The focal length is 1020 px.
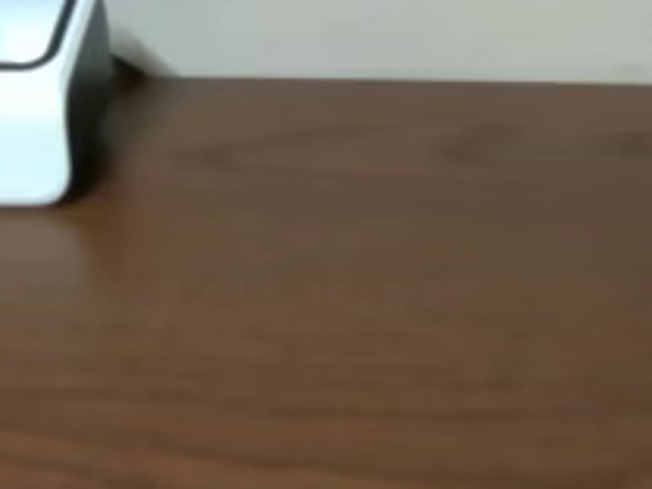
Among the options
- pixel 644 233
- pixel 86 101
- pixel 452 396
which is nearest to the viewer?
pixel 452 396

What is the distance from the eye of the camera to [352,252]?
0.453 m

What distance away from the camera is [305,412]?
366mm

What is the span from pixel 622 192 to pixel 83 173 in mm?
267

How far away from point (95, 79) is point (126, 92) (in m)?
0.089

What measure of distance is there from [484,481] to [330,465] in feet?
0.168

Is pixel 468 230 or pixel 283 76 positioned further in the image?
pixel 283 76

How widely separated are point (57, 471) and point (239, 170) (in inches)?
8.52

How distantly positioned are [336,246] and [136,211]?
0.336 feet

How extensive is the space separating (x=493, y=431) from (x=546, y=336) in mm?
60

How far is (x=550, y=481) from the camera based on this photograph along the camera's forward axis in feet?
1.092

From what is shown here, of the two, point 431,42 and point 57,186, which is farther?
point 431,42

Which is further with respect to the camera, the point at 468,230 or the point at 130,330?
the point at 468,230

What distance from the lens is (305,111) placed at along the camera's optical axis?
0.580 m

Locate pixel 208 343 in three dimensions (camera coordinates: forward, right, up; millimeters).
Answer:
(400, -46, -39)

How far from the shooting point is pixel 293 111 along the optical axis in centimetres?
58.0

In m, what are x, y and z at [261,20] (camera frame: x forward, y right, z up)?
(0.590, -0.037, 0.130)

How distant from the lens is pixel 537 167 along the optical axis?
51.7 cm

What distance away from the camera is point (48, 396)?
1.238 ft

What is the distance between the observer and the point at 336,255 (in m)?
0.453

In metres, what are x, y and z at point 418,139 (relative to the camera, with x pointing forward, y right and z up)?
(0.545, 0.050, 0.056)

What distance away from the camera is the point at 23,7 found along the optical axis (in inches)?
19.72

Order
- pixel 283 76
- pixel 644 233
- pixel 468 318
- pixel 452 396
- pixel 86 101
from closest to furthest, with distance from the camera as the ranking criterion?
1. pixel 452 396
2. pixel 468 318
3. pixel 644 233
4. pixel 86 101
5. pixel 283 76
